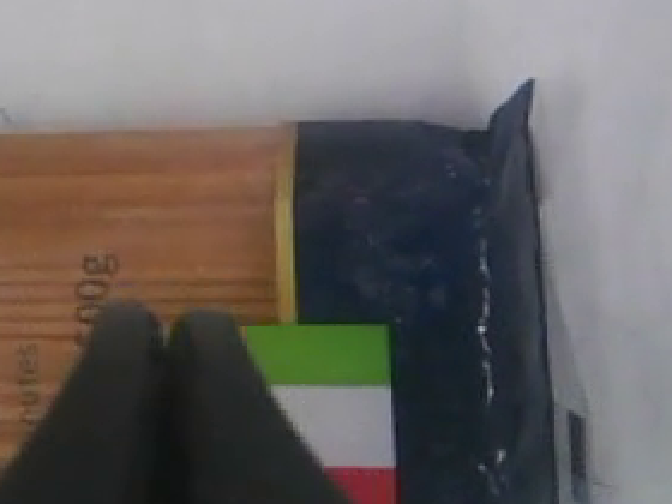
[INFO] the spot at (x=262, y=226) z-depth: 187 mm.
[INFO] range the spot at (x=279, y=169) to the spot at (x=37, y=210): 41 mm.
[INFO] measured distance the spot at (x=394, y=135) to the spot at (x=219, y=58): 37 mm.
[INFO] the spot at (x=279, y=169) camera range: 190 mm.
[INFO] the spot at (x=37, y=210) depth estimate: 193 mm.
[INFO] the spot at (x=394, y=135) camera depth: 193 mm.
